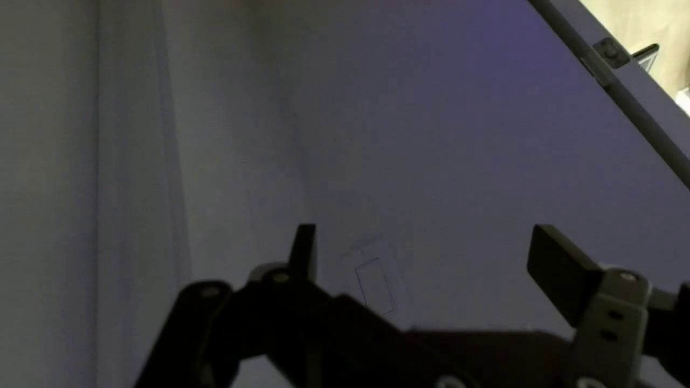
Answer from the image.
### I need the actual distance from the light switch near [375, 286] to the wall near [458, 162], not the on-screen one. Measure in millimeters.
177 mm

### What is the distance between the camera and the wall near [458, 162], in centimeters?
46.4 cm

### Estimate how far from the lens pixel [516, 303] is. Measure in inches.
15.5 in

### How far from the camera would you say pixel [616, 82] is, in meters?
0.590 m

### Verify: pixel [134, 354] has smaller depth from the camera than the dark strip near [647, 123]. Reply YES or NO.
YES

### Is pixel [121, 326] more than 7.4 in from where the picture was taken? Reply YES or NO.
YES

